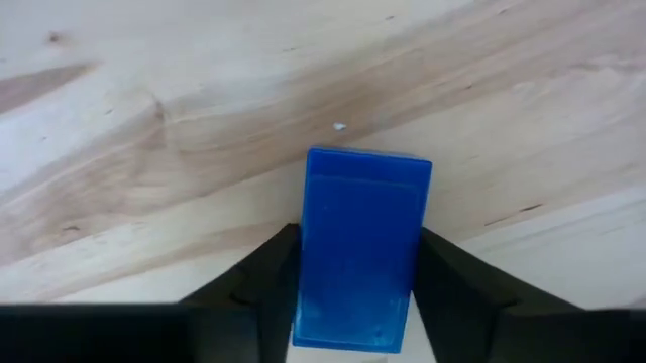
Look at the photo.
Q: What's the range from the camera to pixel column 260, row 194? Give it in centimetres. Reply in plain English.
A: From the viewpoint of this photo, pixel column 260, row 194 is 9.6 cm away.
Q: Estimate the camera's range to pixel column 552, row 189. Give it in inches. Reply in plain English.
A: Measured from the camera, pixel column 552, row 189 is 3.8 in away.
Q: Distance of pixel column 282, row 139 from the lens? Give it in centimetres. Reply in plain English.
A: The z-distance from the camera to pixel column 282, row 139 is 9.2 cm.
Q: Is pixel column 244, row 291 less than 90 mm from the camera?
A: yes
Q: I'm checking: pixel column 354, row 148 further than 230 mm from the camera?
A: no
